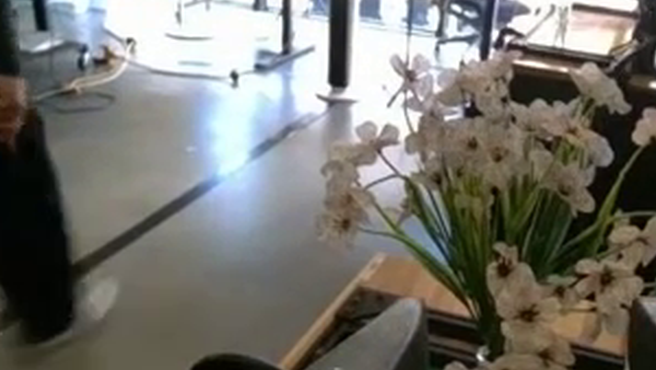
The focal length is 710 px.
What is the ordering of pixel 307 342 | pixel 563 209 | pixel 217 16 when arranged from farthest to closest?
pixel 217 16 > pixel 307 342 > pixel 563 209

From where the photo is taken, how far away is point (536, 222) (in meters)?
0.41

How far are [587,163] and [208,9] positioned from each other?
15.602 feet

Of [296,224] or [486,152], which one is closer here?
[486,152]

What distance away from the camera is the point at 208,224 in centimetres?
279.4

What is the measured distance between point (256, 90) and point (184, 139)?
2.832ft

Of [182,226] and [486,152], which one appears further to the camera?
[182,226]

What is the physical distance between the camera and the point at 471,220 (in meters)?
0.43

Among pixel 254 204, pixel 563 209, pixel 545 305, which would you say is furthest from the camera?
pixel 254 204

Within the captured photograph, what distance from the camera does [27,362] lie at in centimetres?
204.1

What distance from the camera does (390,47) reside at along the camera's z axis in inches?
169.57

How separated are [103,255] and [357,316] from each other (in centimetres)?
200.2

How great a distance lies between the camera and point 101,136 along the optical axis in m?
3.61

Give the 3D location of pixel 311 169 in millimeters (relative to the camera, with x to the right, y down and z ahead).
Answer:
(-61, -68, 3290)

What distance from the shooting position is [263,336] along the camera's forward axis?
6.997 feet

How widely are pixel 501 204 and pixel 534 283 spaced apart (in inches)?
3.09

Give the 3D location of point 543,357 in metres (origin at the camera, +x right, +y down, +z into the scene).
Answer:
(0.107, 0.087, 0.339)

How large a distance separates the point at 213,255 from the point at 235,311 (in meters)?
0.37

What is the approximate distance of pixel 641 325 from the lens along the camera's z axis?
92mm

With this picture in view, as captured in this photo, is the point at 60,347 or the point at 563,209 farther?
the point at 60,347

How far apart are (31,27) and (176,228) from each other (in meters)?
2.25

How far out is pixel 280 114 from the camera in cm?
395.6

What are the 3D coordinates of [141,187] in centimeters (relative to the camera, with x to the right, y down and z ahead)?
(-74.6, 1.2, 310.0)
